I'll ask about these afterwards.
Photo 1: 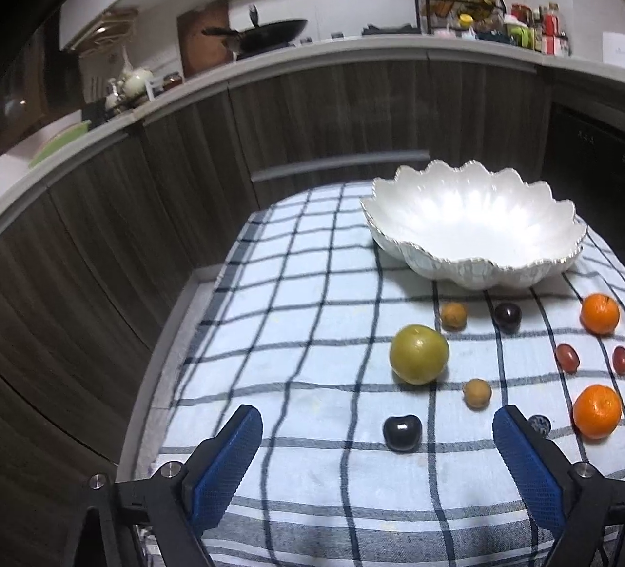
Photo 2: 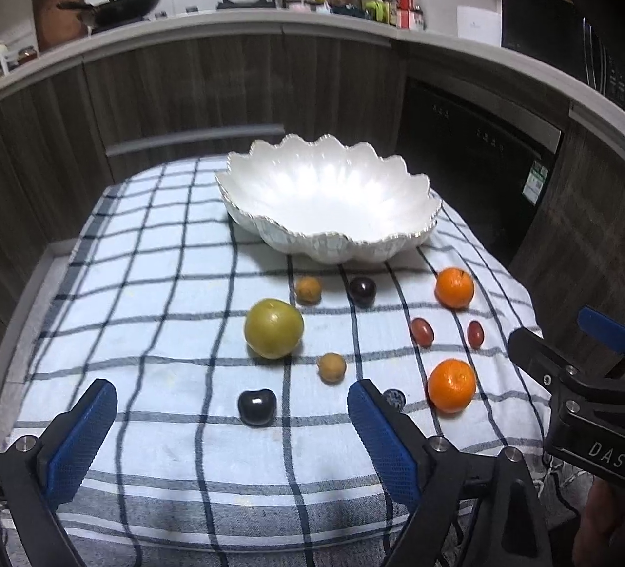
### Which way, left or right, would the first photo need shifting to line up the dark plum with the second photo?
Left

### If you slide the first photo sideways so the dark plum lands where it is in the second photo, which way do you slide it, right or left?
Left

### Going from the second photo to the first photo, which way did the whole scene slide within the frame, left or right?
Right

